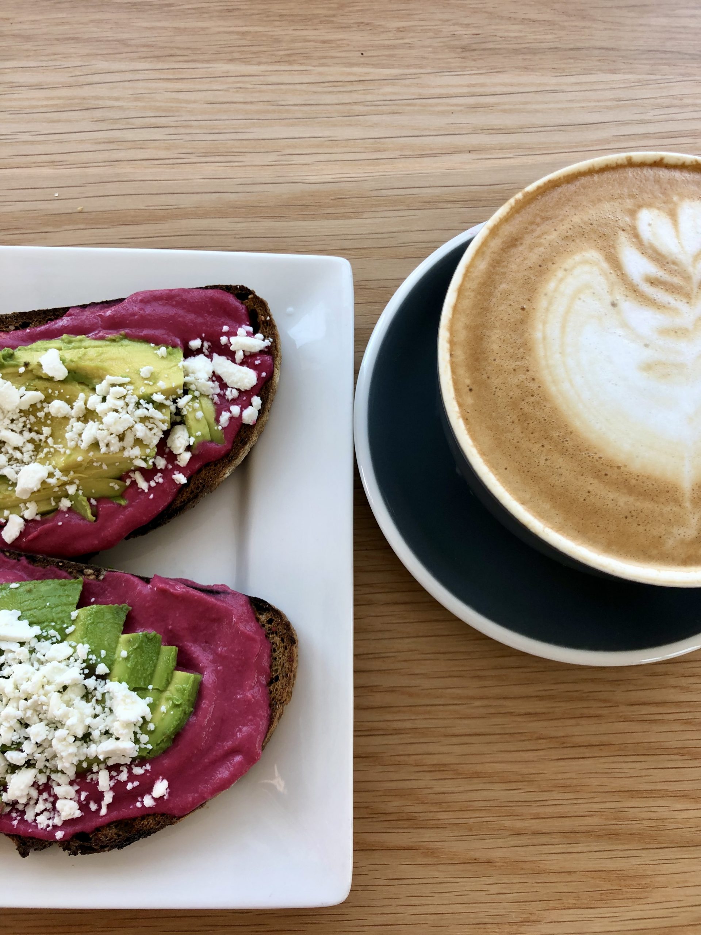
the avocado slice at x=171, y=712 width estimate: 1.0 cm
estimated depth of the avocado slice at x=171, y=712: 21.7 cm
